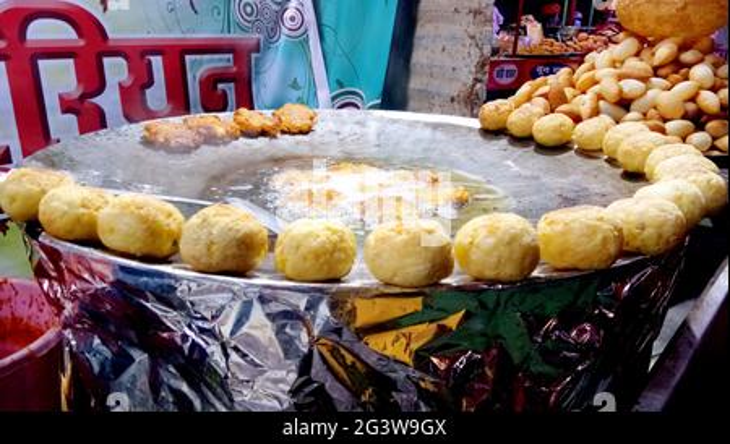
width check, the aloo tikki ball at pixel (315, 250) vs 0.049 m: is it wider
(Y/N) Y
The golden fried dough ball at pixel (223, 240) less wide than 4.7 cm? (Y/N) N
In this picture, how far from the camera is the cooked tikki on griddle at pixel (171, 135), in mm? 1137
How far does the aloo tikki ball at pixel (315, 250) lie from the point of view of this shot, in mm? 703
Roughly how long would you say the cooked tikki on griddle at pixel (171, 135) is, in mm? 76
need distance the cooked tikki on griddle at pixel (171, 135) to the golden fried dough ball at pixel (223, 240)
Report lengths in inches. 18.6
